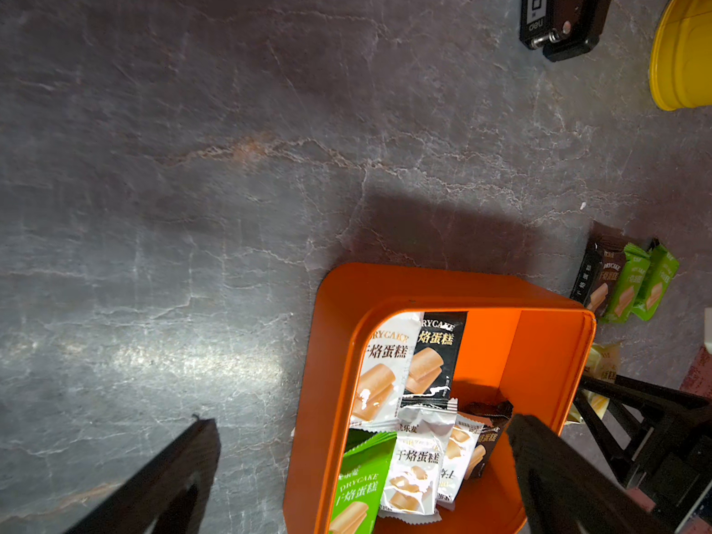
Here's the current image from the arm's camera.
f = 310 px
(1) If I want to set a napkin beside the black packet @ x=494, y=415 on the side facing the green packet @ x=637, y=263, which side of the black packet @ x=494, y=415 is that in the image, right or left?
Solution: right
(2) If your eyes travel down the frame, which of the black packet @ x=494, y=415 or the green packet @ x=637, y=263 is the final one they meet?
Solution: the black packet
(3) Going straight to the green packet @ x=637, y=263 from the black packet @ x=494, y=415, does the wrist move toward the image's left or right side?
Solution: right
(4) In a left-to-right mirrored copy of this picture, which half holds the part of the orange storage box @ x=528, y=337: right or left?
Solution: left
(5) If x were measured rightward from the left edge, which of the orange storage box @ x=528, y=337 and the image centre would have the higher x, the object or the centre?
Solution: the object
